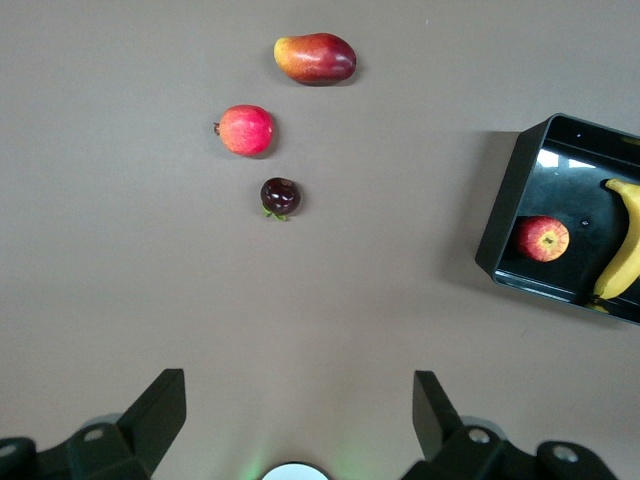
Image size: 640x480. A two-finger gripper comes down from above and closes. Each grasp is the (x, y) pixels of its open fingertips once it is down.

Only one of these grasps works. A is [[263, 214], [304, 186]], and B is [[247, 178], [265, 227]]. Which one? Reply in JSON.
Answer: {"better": "A", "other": "slips"}

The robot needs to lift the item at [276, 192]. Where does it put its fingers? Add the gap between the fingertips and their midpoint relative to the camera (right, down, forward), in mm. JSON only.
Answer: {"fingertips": [[274, 171], [288, 221]], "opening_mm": 82, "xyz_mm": [-66, -75, 612]}

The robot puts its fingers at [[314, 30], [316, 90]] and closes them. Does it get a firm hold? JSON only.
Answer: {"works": true}

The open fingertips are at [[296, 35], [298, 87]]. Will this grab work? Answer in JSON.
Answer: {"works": true}

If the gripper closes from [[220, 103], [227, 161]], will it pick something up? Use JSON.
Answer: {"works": false, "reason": "slips"}

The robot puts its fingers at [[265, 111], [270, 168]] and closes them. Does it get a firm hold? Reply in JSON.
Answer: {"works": false, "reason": "slips"}

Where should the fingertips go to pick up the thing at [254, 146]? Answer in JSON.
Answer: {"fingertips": [[234, 157], [260, 102]]}

